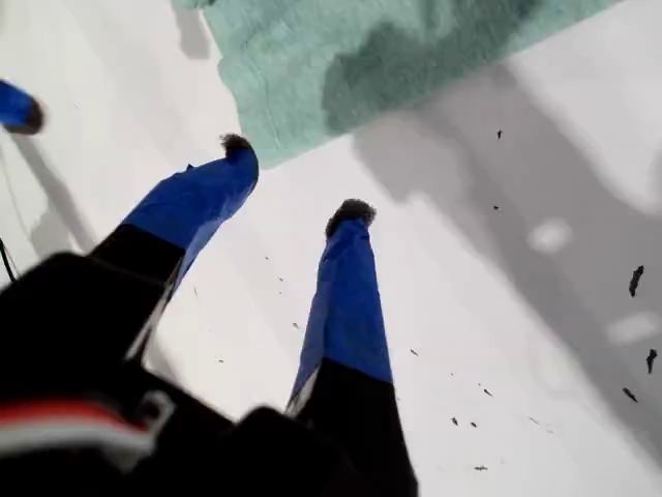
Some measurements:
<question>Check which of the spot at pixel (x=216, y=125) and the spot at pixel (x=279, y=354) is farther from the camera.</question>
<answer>the spot at pixel (x=279, y=354)</answer>
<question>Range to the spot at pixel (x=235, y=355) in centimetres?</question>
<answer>33.6 cm</answer>
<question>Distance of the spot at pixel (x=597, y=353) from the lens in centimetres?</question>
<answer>19.2 cm</answer>
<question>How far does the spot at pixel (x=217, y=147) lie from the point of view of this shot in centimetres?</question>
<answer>26.4 cm</answer>
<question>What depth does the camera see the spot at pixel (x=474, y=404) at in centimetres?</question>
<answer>23.8 cm</answer>
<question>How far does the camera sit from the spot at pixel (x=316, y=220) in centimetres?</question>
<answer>24.6 cm</answer>
